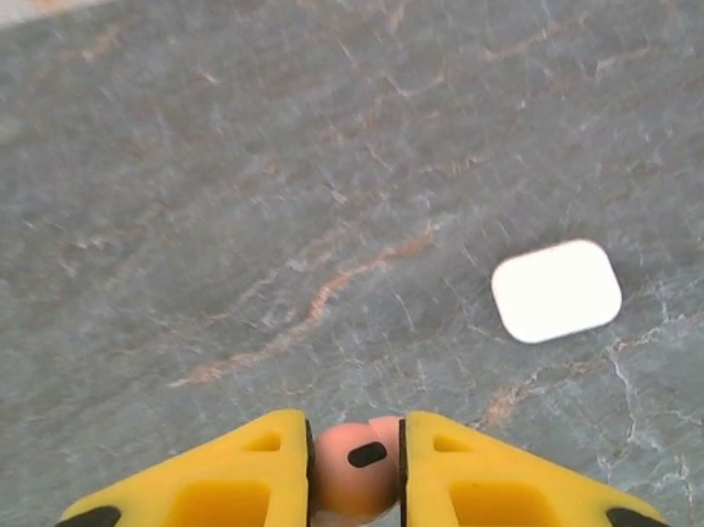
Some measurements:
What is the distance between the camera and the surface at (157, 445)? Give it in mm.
Its depth is about 345 mm.
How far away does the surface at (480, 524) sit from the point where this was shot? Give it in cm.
I'd say 7.4 cm.
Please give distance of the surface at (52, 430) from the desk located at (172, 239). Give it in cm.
approx 13.3 cm
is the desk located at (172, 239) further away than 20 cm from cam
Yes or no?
Yes.
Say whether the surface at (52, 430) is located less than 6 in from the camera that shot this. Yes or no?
No.
